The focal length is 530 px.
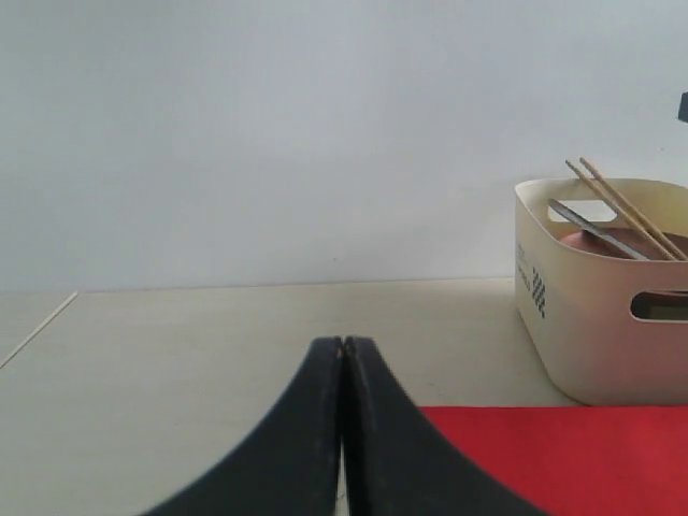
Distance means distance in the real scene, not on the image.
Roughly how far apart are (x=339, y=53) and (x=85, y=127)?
1.034 ft

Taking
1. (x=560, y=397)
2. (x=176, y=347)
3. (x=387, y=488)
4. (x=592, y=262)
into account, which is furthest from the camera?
(x=176, y=347)

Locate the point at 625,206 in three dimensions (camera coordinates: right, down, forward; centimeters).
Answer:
(32.2, -3.1, 60.8)

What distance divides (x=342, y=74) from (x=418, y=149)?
12.7 centimetres

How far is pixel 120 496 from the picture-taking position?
15.38 inches

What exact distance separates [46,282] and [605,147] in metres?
0.737

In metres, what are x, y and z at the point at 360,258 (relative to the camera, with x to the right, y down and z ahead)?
(0.024, 0.032, 0.699)

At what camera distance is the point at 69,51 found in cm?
60.4

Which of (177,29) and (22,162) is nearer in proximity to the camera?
(177,29)

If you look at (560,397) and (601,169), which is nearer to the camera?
(560,397)

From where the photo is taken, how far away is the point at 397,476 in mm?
66

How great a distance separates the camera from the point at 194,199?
2.201 feet

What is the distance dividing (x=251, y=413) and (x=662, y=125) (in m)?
0.560

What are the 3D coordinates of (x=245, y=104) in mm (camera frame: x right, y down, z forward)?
(-114, -152, 624)

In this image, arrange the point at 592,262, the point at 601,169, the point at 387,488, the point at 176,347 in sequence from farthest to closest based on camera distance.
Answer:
the point at 601,169, the point at 176,347, the point at 592,262, the point at 387,488

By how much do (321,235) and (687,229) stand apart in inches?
16.01

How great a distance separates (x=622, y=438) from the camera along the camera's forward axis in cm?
40.9

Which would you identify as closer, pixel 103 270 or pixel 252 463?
pixel 252 463

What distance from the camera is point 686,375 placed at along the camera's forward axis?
1.411ft

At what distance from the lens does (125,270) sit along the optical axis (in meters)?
0.711

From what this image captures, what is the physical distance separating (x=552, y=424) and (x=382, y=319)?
0.227m

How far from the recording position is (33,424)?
1.552 feet

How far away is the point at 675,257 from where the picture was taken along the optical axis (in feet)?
1.592
